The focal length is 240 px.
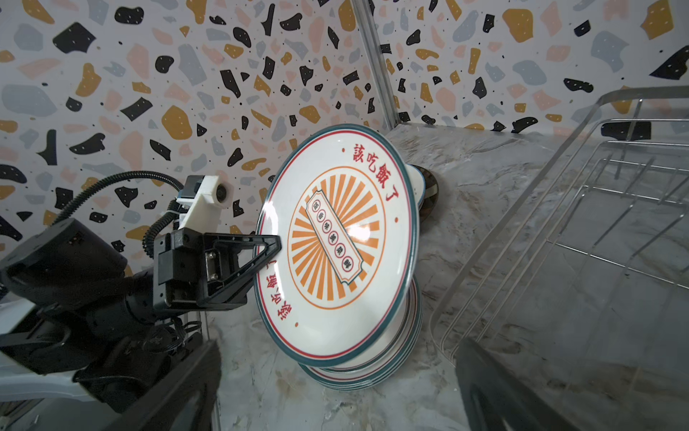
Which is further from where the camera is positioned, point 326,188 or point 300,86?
point 300,86

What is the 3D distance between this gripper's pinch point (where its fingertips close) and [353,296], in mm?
85

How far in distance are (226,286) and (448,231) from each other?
34.4cm

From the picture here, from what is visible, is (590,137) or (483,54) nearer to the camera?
(590,137)

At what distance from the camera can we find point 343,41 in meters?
0.663

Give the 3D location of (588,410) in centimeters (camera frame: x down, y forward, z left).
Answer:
(16.2, 21.4, -22.1)

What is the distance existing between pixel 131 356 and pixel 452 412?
1.238ft

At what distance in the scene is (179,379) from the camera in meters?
0.073

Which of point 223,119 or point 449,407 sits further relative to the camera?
point 223,119

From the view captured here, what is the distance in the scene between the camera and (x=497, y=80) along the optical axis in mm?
506

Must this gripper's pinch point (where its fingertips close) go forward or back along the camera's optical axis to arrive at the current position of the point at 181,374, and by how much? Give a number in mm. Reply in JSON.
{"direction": "back", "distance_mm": 20}

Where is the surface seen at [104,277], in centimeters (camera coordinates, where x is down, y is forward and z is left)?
(5.6, 22.8, 22.3)

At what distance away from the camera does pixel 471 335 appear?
0.952 feet

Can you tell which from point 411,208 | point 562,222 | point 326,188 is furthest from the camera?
point 562,222

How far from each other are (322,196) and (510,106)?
1.704 ft

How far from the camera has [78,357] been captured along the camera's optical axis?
24.6cm

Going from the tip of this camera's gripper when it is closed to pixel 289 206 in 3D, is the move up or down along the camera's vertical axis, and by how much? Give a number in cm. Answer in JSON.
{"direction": "up", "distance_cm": 5.8}

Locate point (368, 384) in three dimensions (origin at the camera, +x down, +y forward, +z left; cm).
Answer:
(18.1, 27.5, -3.3)

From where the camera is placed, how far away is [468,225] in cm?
40.0

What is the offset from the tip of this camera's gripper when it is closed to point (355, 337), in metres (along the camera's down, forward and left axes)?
(0.028, 0.069, -0.010)

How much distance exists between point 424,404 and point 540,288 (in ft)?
0.626

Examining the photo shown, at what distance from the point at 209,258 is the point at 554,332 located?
36.9cm

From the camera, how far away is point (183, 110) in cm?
54.0

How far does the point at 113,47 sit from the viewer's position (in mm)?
457

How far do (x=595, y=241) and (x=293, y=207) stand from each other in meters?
0.378

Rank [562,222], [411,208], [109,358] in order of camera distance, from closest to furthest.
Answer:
[411,208]
[109,358]
[562,222]

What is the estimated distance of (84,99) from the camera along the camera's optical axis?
458 millimetres
